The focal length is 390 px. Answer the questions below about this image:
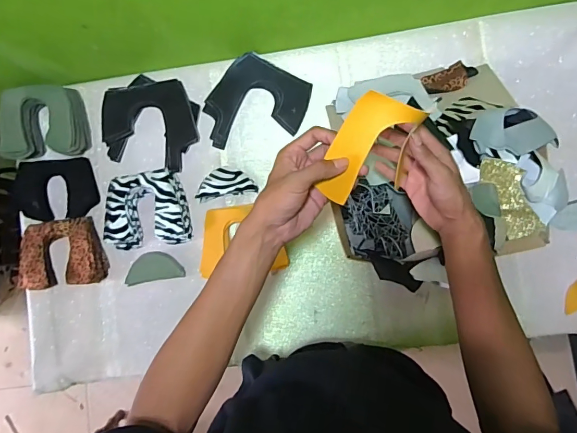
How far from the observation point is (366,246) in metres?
0.699

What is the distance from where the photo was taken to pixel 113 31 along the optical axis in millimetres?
677

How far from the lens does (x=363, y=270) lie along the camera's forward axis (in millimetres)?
744

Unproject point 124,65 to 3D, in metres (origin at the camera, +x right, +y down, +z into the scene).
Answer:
(-0.317, -0.293, 0.774)

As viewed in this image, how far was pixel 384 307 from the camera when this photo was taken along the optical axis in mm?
735

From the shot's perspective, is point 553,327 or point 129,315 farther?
point 129,315

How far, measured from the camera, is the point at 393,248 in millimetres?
662

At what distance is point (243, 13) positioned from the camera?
669 mm

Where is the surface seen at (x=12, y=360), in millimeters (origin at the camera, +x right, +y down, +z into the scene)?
(-1059, 555, 1541)

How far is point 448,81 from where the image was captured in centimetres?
72.7

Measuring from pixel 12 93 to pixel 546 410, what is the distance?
0.961 metres

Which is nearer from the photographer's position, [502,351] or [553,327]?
[502,351]

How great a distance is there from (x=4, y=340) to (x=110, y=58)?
4.382 feet

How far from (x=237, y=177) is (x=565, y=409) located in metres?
1.399

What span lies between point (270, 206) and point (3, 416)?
5.566 feet

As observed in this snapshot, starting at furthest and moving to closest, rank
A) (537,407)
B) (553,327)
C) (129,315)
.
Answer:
(129,315), (553,327), (537,407)

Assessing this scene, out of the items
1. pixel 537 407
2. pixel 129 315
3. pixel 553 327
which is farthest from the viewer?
pixel 129 315

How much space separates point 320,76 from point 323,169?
441 mm

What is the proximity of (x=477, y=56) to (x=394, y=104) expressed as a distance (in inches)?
19.21

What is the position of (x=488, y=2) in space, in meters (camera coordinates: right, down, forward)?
(0.349, -0.372, 0.675)

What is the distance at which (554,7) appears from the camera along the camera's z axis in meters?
0.720

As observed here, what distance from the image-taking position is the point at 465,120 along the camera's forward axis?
66.0 centimetres
